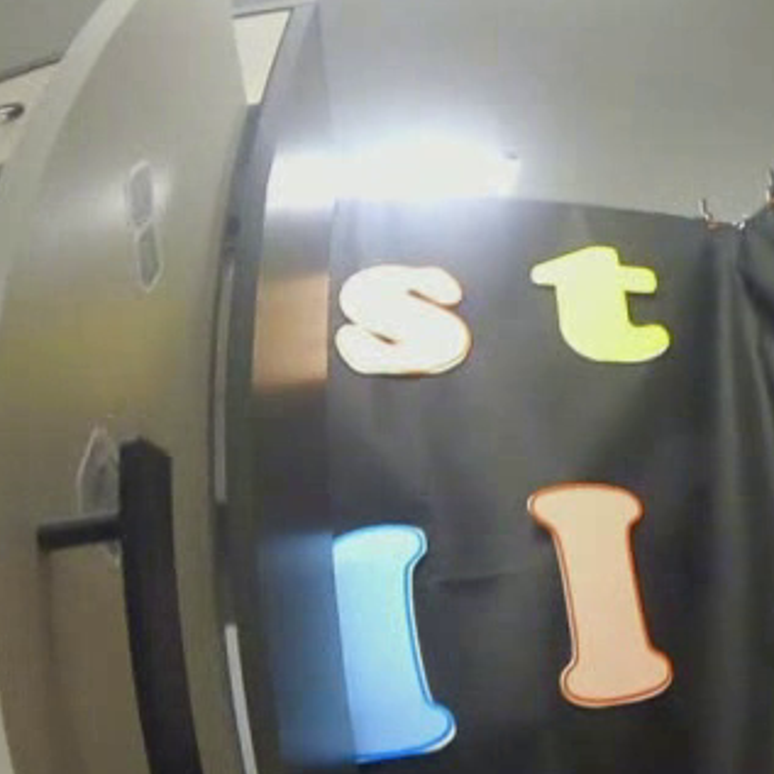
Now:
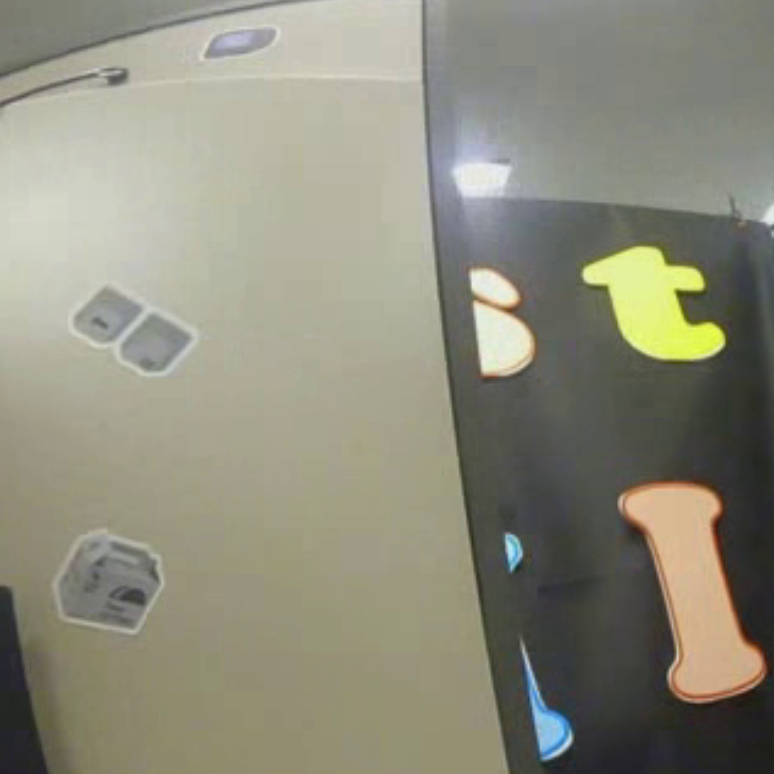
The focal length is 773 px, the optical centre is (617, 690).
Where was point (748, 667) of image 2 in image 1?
[652, 674]
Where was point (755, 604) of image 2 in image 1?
[671, 610]
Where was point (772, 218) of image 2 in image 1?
[742, 220]
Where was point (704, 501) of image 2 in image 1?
[622, 504]
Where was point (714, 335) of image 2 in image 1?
[658, 337]
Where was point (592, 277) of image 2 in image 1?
[540, 276]
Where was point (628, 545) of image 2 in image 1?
[535, 545]
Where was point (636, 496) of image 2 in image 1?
[547, 497]
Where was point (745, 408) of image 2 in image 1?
[687, 412]
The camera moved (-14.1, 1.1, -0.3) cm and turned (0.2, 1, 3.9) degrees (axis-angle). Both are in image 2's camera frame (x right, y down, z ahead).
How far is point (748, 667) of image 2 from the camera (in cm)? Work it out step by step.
In image 1: (652, 674)
Lens distortion: small
With the camera's turn undone = (652, 674) rotated by (-0.2, -1, -3.9) degrees = (637, 675)
Shift in x = 637 − 748 = -111 px
Pixels from centre = 637 − 617 = 20 px
Depth = (focal length × move right − pixels from centre × move ahead) / shift = (773 × (-14.1) − 20 × (-0.3)) / (-111) = (-10899.3 − (-6)) / (-111) = -10893.3 / (-111) = 98.1 cm
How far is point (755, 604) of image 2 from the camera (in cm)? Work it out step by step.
In image 1: (671, 610)
Lens distortion: too large to triangulate
Depth by eye ≈ 100.7 cm
